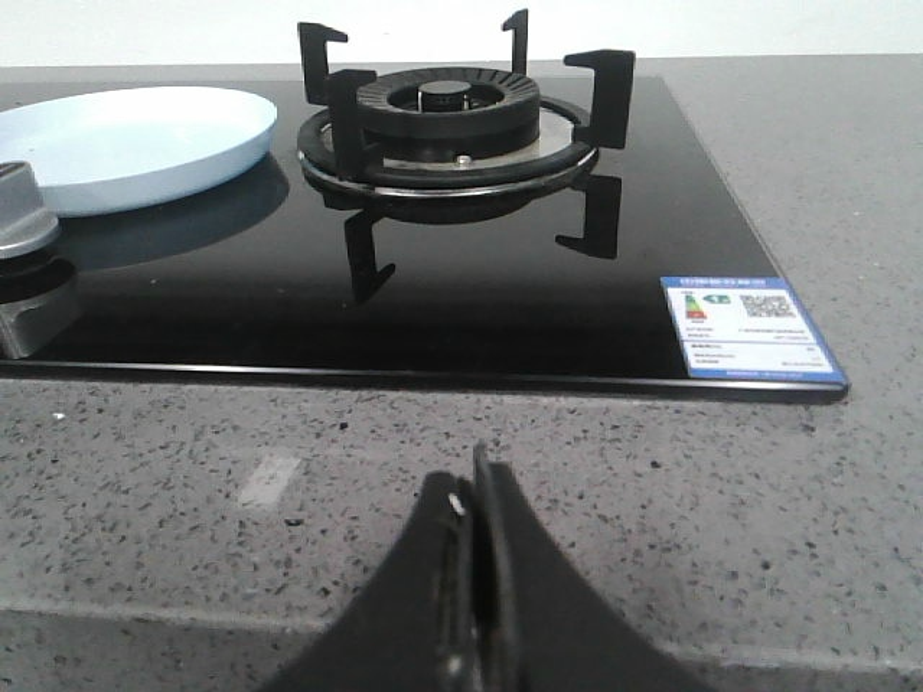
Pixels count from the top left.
Ignoring sideways offset, the plate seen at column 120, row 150 is ahead of the fingertips along the gripper's axis by 34.3 cm.
In the photo, the plate is found to the left of the gripper.
